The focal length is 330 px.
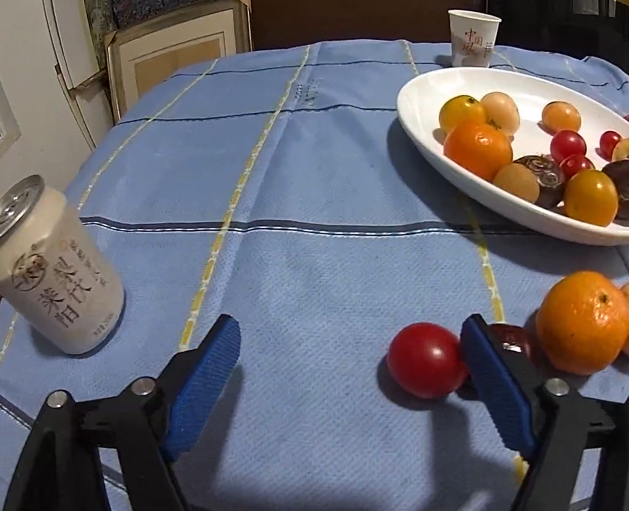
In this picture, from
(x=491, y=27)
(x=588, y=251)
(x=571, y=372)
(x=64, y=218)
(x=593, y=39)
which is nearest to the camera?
(x=571, y=372)

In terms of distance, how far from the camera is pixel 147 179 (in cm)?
25.8

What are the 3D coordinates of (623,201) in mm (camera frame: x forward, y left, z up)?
(144, -201, 32)

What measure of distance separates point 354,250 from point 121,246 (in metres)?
0.17

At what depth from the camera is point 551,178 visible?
16.1 cm

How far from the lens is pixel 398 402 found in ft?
0.42

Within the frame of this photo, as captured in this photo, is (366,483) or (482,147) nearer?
(366,483)

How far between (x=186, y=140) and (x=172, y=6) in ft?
4.04

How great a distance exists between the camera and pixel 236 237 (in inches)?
7.99

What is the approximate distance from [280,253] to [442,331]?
0.339 ft

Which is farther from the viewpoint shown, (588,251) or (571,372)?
(588,251)

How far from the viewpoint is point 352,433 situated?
0.12 meters

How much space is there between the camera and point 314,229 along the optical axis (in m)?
0.20

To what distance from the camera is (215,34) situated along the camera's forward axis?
969mm

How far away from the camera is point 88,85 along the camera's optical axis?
1006 mm

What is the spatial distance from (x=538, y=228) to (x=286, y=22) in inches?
46.62

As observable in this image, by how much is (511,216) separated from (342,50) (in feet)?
1.35

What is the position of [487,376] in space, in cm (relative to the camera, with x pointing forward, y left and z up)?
(8.4, -5.0, -3.7)

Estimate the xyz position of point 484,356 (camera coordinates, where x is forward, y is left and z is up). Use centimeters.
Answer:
(8.8, -5.1, -3.1)

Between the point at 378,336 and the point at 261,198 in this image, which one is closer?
the point at 378,336

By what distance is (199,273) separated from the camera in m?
0.19

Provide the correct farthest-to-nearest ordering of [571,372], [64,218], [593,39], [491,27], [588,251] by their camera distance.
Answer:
[593,39] → [491,27] → [588,251] → [64,218] → [571,372]

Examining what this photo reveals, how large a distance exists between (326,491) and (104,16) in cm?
167.6
